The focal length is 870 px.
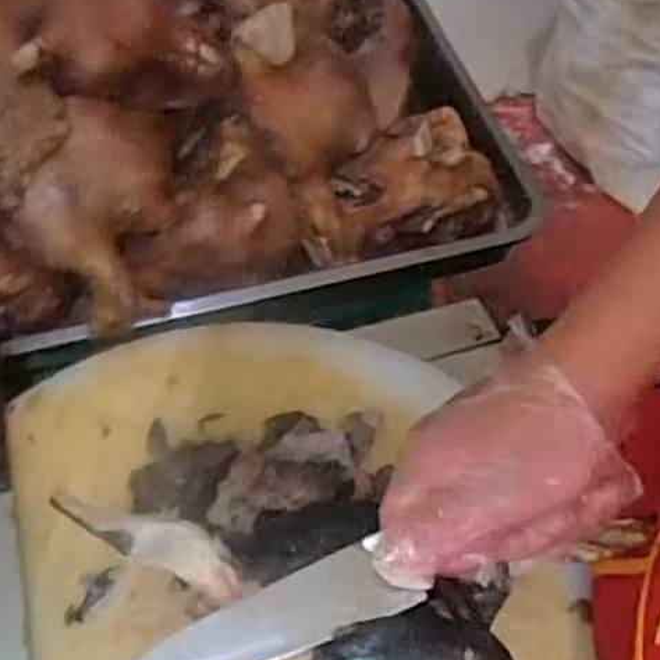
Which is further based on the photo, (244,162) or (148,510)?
(244,162)

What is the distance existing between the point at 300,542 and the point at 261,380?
191 millimetres

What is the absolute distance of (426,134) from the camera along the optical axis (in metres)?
0.657

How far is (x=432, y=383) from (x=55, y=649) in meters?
0.275

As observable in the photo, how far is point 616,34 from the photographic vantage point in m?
1.577

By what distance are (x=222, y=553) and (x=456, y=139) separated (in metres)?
0.362

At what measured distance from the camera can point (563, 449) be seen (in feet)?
1.160

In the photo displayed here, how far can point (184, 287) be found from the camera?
2.183ft

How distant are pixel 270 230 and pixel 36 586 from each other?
29.5 cm

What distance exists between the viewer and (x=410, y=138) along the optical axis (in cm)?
67.4

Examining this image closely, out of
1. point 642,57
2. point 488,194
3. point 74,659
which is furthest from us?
point 642,57

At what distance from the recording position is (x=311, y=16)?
2.237 ft

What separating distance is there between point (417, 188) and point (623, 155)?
45.33 inches

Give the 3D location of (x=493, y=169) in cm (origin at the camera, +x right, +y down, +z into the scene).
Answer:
(12.6, -12.5, 67.7)

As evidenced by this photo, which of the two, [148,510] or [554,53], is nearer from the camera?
[148,510]

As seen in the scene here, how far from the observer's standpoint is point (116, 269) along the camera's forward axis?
62.6 cm

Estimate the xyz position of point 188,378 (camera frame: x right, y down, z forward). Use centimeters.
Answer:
(-9.4, 3.2, 58.0)

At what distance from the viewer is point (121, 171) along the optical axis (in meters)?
0.602

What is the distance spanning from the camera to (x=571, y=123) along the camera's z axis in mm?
1669

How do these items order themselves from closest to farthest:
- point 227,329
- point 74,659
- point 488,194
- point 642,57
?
1. point 74,659
2. point 227,329
3. point 488,194
4. point 642,57

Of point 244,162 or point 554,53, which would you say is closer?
point 244,162

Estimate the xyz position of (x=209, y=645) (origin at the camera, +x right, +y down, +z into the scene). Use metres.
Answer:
(-0.049, 0.127, 0.355)

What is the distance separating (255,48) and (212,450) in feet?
0.934
